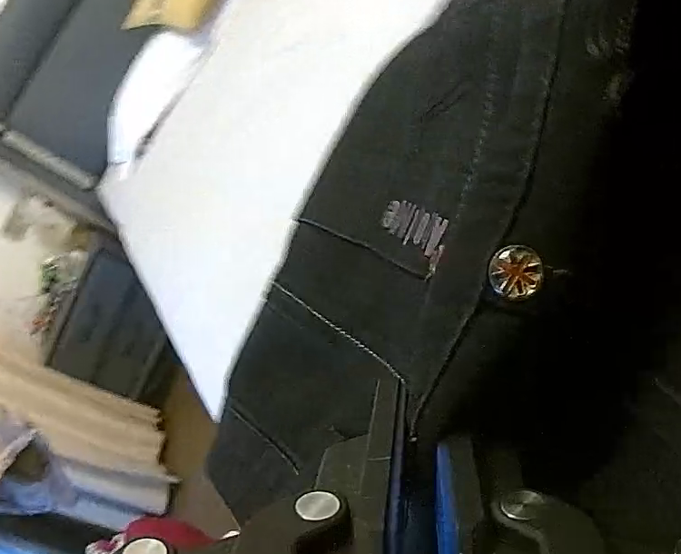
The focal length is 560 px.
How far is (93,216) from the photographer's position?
1841mm

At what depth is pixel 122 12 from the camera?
1.66 m

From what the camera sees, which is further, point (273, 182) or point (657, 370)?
point (273, 182)

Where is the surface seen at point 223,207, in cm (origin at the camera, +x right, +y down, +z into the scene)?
(-11.6, -6.7, 54.8)

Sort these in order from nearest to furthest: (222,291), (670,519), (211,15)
(670,519), (222,291), (211,15)

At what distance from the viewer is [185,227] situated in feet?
2.10

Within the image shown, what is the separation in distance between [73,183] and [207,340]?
64.31 inches

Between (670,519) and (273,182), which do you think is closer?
(670,519)

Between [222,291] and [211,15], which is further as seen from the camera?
[211,15]

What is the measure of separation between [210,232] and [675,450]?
49.0cm

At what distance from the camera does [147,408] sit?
177.3 cm

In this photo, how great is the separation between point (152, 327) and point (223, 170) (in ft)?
4.07

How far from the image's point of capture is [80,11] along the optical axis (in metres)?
1.63

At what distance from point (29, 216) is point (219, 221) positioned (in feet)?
5.64

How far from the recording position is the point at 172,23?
143.9 cm

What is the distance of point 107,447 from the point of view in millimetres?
1547

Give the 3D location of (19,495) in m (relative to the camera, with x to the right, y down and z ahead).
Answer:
(-0.613, 0.404, 0.880)

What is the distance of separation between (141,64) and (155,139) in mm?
402

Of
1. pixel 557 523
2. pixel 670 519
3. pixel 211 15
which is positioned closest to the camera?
pixel 557 523

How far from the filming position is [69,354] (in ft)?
5.48

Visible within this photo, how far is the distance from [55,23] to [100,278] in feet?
2.88

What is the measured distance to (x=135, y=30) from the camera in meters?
1.67

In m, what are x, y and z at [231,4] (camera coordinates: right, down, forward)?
(-0.300, -0.692, 1.329)
